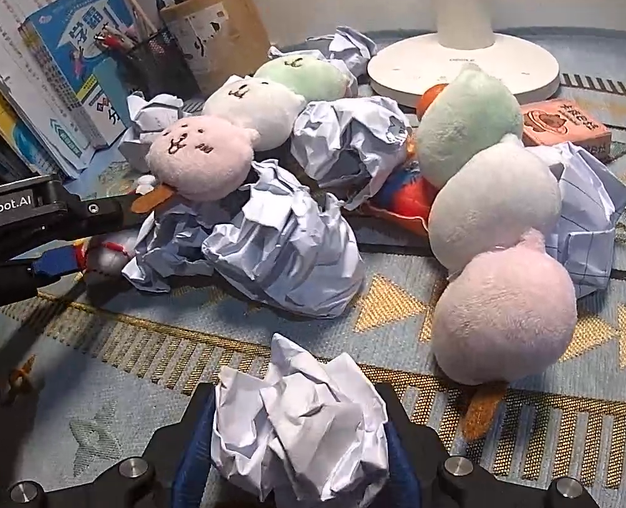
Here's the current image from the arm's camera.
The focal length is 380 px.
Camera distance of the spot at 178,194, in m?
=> 0.155 m.
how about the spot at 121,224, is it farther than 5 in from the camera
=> Yes.
